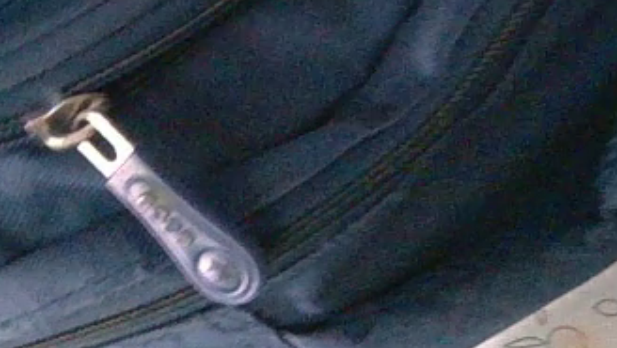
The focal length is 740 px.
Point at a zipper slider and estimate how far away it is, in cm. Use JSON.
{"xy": [217, 266], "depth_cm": 11.6}
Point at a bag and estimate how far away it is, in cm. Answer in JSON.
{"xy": [213, 55], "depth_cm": 12.4}
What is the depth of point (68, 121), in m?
0.117
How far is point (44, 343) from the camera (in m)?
0.135
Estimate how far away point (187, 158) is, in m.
0.124
